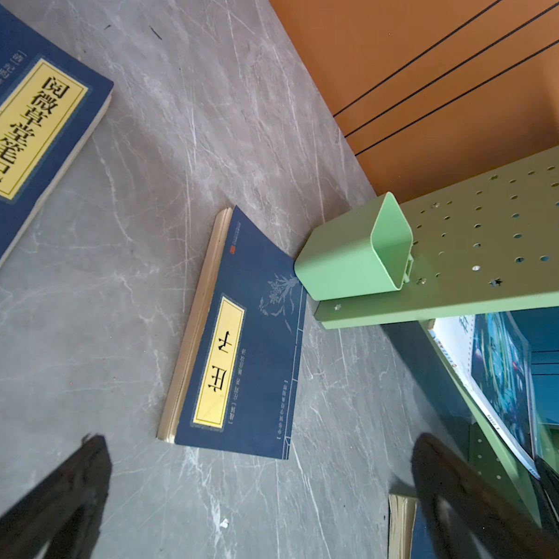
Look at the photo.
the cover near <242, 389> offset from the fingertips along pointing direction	13.3 cm
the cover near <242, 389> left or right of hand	Left
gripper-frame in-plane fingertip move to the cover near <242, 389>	1.5 cm to the left, then 11.0 cm down
